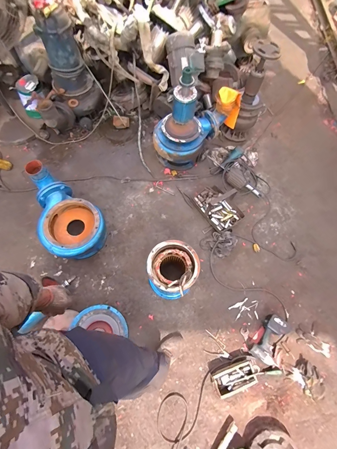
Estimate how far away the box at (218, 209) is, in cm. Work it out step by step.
Opposite edges: (202, 190), (232, 227)
Real size across the line of sight ≈ 30.6 cm
Apparent size = √((232 - 202)² + (227 - 190)²) = 48 px
Focal length ≈ 240 px
Distance = focal length × real size / apparent size = 240 × 30.6 / 48 = 153.0 cm
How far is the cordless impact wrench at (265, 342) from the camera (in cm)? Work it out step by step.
Opposite edges: (283, 319), (261, 361)
Real size across the line of sight ≈ 25.6 cm
Apparent size = √((283 - 261)² + (361 - 319)²) = 47 px
Distance = focal length × real size / apparent size = 240 × 25.6 / 47 = 130.7 cm
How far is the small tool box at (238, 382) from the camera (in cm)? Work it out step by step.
Opposite edges: (215, 387), (258, 367)
Real size across the line of sight ≈ 24.3 cm
Apparent size = √((258 - 215)² + (387 - 367)²) = 47 px
Distance = focal length × real size / apparent size = 240 × 24.3 / 47 = 124.1 cm
